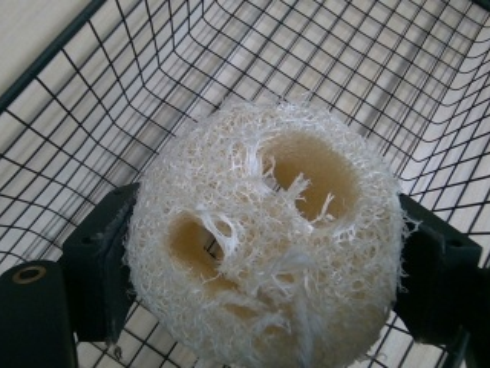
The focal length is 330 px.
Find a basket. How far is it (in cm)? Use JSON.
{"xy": [424, 69], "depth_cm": 19.8}
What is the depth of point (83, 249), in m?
0.07
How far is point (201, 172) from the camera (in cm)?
7.2
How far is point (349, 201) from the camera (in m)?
0.07
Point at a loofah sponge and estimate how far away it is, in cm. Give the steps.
Position in the image: (267, 226)
Endpoints: (130, 234), (401, 234)
Apparent size = 401 - 130 = 271 px
True size: about 5.9 cm
Distance = focal length * true size / apparent size = 330 * 5.9 / 271 = 7.2 cm
